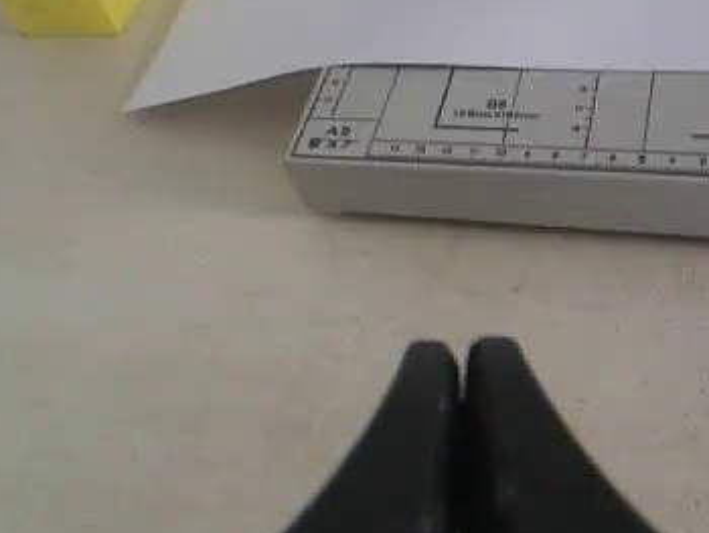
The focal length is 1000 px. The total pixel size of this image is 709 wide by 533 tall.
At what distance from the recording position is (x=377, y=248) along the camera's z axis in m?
0.391

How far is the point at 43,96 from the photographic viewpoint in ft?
1.660

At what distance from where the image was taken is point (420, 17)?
409 mm

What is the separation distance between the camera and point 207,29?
445 mm

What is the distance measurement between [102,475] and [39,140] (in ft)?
0.615

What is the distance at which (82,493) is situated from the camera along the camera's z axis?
364 mm

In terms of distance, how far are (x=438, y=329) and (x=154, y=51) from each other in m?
0.234

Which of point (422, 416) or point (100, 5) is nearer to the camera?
point (422, 416)

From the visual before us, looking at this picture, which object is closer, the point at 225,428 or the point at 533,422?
the point at 533,422

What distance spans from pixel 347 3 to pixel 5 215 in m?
0.176

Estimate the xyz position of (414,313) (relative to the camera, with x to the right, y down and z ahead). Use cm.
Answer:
(2.2, 1.7, 36.9)

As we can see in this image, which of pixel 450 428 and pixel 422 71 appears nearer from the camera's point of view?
pixel 450 428

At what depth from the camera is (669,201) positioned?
1.098 ft

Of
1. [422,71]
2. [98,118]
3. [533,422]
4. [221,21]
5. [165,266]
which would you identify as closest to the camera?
[533,422]

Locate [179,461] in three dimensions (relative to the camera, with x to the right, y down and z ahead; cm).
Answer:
(-5.8, 6.5, 36.0)

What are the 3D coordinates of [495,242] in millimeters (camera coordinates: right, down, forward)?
(53, -9, 377)

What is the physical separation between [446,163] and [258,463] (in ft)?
0.394

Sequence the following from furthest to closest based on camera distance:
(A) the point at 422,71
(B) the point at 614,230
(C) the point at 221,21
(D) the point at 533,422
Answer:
1. (C) the point at 221,21
2. (A) the point at 422,71
3. (B) the point at 614,230
4. (D) the point at 533,422

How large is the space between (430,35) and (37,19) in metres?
0.232

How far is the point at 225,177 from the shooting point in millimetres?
438

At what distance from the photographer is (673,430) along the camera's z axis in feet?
1.033

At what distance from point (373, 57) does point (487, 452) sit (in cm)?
32.3

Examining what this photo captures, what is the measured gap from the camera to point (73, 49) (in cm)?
52.4
